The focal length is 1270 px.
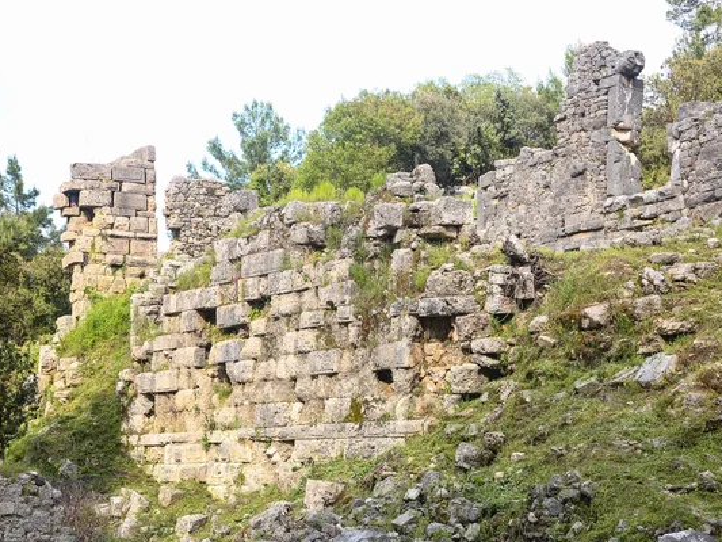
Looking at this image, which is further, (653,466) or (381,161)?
(381,161)

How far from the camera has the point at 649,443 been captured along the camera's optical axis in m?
10.9

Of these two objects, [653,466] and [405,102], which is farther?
[405,102]

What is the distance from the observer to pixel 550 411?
1268 centimetres

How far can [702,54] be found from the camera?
119 ft

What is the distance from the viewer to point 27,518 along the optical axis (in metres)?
15.5

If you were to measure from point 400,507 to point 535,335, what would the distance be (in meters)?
2.92

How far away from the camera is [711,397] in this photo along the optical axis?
11153 millimetres

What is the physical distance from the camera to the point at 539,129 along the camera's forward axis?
37321 mm

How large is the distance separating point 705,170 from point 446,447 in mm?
7799

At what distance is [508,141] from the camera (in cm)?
3723

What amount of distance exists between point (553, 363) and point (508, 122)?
24164 mm

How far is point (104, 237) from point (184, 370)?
6.45m

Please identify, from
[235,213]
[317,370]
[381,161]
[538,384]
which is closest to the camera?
[538,384]

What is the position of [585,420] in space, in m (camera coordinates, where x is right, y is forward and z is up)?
(2.13, 11.99, -1.42)

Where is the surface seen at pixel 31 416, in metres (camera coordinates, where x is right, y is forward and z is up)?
(-4.84, 18.60, -2.14)

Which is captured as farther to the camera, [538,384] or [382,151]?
[382,151]

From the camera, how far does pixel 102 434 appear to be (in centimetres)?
1951

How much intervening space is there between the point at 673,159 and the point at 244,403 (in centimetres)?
772

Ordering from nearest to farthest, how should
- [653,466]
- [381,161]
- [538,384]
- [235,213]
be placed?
[653,466] → [538,384] → [235,213] → [381,161]

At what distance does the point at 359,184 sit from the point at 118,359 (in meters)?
15.3

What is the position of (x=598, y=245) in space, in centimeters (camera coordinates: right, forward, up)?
(328, 1751, 35)

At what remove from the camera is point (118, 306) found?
74.7ft
